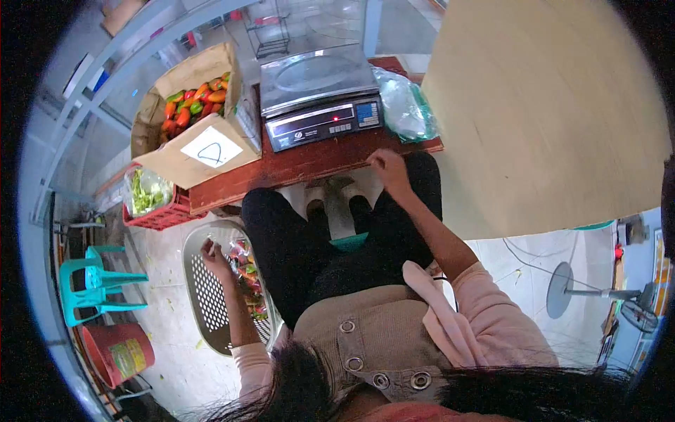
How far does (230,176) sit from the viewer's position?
0.601 m

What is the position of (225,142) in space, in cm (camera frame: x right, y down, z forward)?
(-30.5, -16.2, 46.7)

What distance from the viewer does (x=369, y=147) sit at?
62.7cm

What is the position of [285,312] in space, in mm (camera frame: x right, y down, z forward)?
(-153, 262, 476)

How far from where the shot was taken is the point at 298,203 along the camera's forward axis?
96.7 cm

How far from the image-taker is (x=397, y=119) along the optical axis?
2.024ft

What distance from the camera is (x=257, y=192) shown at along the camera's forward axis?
0.589 metres

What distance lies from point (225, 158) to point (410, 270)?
1.760 ft

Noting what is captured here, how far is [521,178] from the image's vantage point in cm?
37.3

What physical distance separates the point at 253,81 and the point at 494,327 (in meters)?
0.777

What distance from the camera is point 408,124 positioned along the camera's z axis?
24.30 inches

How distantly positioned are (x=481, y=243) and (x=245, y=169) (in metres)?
1.157

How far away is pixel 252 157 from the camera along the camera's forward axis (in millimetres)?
593

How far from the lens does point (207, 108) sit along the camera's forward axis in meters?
0.514

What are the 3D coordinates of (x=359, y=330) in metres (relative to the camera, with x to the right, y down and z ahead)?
(0.016, 0.157, 0.242)

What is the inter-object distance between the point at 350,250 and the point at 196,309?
583mm
